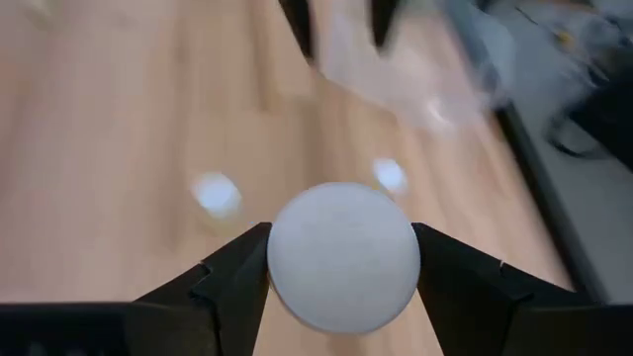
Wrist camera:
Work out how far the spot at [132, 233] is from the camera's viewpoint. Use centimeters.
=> approximately 24.8 cm
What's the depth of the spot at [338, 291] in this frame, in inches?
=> approximately 3.4 in
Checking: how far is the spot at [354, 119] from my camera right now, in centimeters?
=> approximately 36.0 cm
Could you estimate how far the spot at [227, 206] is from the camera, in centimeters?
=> approximately 21.5 cm
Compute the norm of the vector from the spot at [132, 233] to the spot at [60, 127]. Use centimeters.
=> approximately 11.7 cm
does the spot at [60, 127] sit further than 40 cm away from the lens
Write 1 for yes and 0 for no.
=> 0
